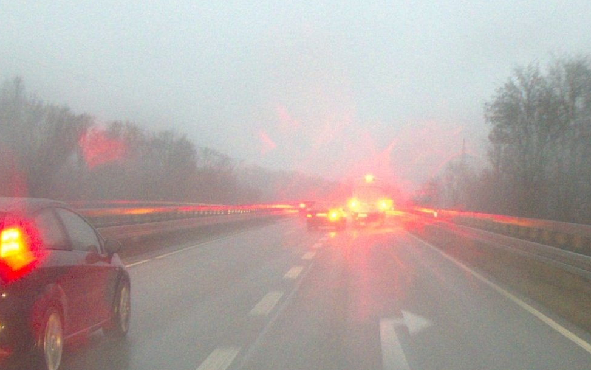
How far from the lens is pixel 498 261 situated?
2425cm

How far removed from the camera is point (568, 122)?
135 ft

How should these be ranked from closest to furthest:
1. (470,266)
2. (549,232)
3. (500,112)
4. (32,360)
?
(32,360), (549,232), (470,266), (500,112)

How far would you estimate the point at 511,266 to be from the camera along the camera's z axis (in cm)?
2056

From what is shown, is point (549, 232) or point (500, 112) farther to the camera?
point (500, 112)

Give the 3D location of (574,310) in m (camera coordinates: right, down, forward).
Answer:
(3.75, 1.61, 12.91)

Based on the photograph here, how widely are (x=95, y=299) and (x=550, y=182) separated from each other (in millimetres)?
33914

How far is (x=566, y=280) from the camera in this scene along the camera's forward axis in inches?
685

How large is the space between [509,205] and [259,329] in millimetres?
34599

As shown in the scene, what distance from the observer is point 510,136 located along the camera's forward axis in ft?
141

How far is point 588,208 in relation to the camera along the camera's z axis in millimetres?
32230

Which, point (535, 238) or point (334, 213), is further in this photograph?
point (334, 213)

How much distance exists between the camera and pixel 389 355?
940 centimetres

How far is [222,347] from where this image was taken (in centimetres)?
947

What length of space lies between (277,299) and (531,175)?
92.4 feet

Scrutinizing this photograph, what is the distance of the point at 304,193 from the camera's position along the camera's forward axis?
161 ft

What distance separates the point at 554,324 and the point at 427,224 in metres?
29.5

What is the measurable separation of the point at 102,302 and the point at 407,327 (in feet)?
12.3

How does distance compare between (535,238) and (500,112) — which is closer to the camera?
(535,238)

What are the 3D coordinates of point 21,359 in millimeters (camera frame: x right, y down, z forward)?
(-1927, 1172, 7129)

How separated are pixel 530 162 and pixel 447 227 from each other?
4.42 meters

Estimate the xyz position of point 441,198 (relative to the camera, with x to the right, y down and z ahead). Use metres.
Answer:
(6.19, 0.53, 41.31)

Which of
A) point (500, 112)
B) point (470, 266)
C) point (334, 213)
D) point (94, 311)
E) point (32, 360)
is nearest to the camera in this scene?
point (32, 360)
